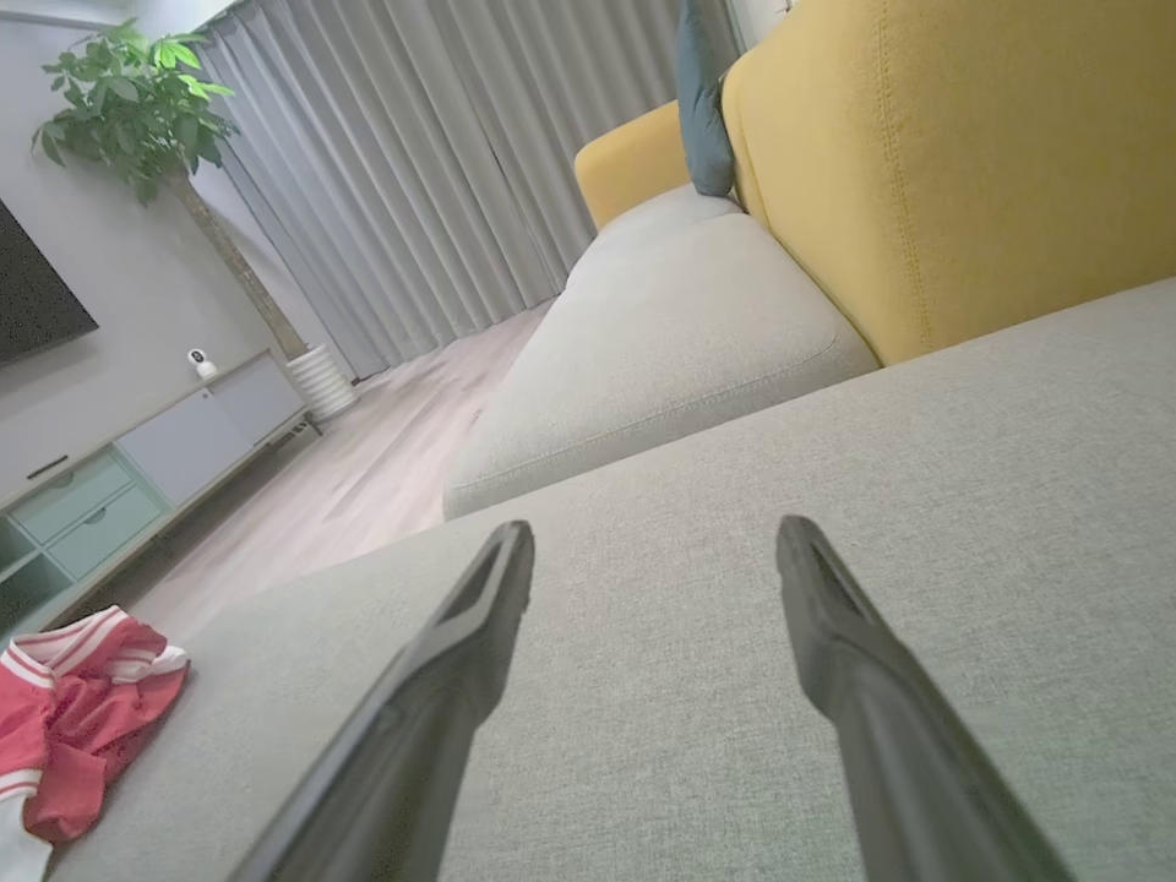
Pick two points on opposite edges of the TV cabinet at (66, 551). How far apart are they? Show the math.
Real size ≈ 36.1 cm
Edges: (21, 496), (96, 588)
Apparent size = √((96 − 21)² + (588 − 496)²) = 119 px
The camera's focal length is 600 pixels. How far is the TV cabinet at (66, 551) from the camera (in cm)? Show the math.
Depth = focal length × real size / apparent size = 600 × 36.1 / 119 = 182.0 cm
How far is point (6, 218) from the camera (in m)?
2.241
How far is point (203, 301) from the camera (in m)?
3.128
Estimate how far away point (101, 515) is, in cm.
203.1
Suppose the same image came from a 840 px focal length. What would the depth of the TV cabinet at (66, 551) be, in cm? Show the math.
Depth = focal length × real size / apparent size = 840 × 36.1 / 119 = 254.8 cm
